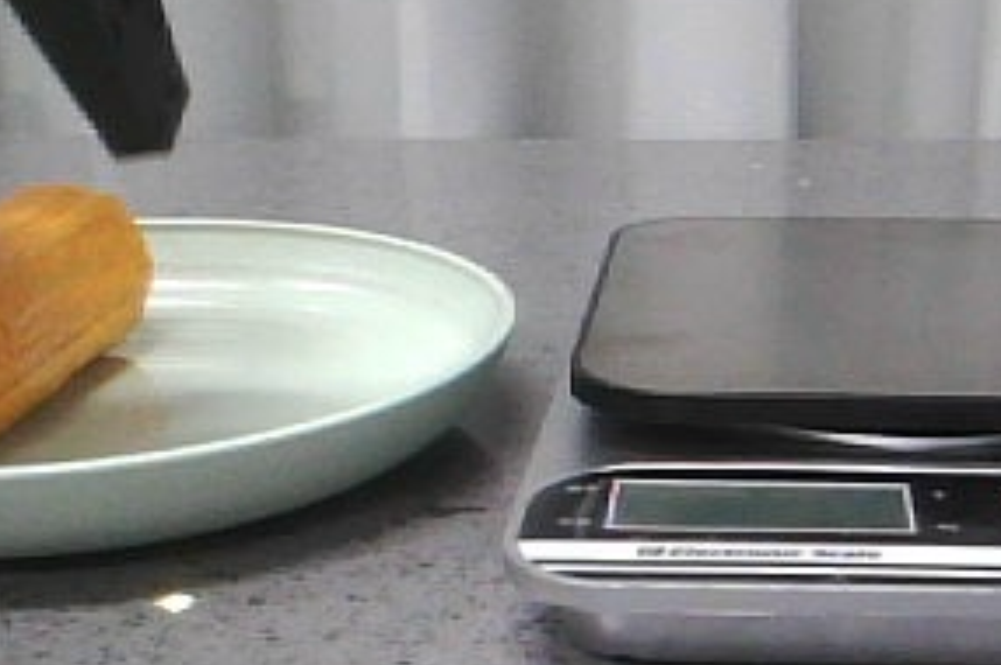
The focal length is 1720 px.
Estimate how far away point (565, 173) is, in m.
0.843
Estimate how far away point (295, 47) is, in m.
0.828
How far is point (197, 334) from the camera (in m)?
0.470
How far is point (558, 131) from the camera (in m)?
0.833
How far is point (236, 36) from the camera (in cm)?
78.1
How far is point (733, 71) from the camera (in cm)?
75.2
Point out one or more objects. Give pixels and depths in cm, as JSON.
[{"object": "black silver kitchen scale", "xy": [873, 421], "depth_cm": 32.3}]
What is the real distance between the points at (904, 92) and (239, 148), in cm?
31.2
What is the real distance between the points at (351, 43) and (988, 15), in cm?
29.7
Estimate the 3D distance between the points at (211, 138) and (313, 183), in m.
0.077
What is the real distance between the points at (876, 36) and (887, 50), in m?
0.009
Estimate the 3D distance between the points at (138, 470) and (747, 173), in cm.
50.2
